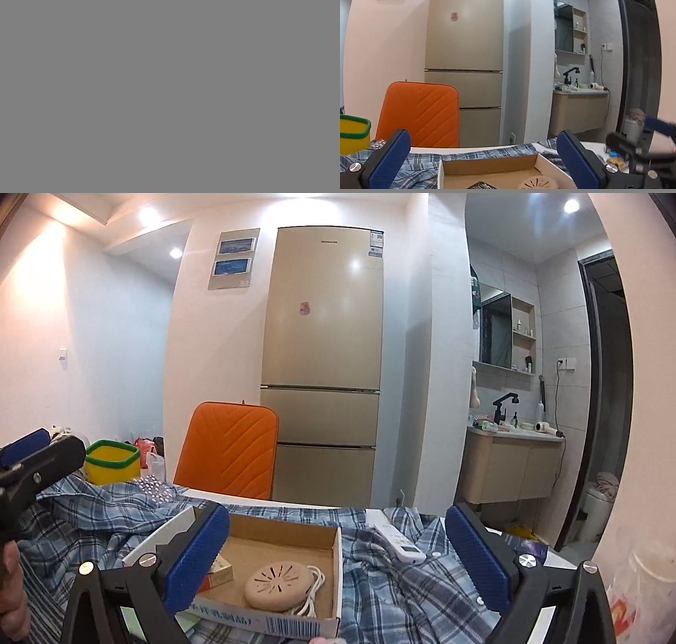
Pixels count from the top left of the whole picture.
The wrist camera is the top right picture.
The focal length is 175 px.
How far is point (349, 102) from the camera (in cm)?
137.0
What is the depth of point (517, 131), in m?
1.472
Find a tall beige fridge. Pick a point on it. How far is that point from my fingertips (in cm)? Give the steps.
Where the fingertips would meet: pixel (481, 125), depth ≈ 13.1 cm
Tall beige fridge: pixel (465, 49), depth ≈ 111.3 cm
Ahead = object depth − fingertip depth = 111.3 − 13.1 = 98.2 cm
Right of the fingertips ≈ -11.1 cm
Down from the fingertips ≈ -23.0 cm
Total distance = √(ahead² + right² + down²) = √(98.2² + (-11.1)² + (-23.0)²) = 101.5 cm
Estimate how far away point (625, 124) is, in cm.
168.6
